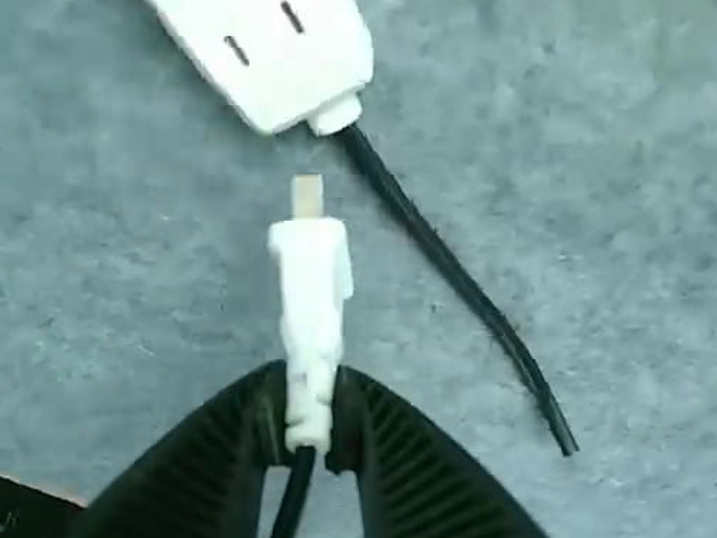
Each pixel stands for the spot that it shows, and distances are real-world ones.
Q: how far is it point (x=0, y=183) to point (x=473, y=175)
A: 11 centimeters
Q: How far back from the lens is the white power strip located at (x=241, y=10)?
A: 12 centimeters
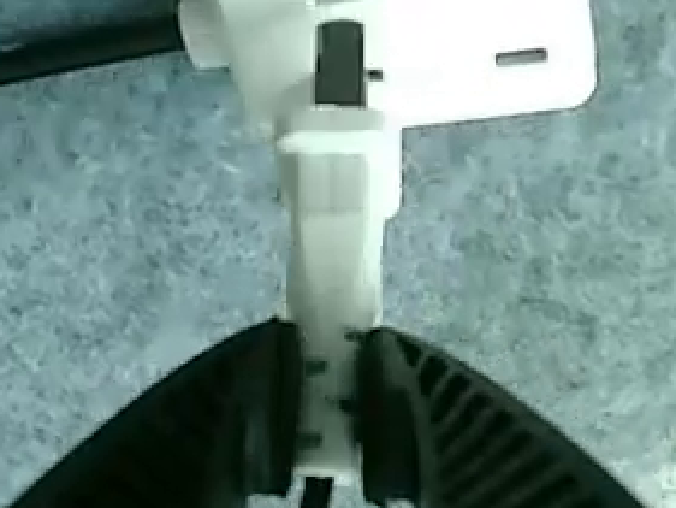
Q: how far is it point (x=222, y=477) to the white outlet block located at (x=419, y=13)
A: 6 centimeters
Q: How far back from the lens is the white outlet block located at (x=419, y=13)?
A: 13 centimeters
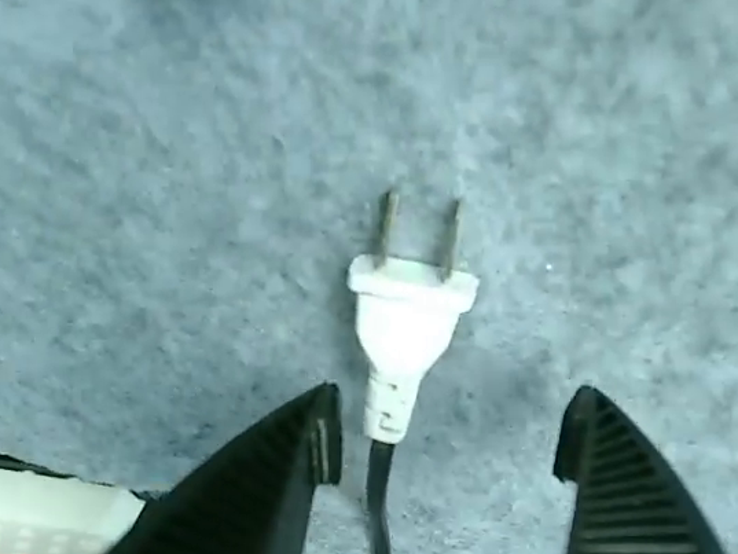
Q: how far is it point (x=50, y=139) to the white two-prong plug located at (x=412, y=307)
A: 8 centimeters
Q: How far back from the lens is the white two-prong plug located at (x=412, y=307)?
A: 12 centimeters
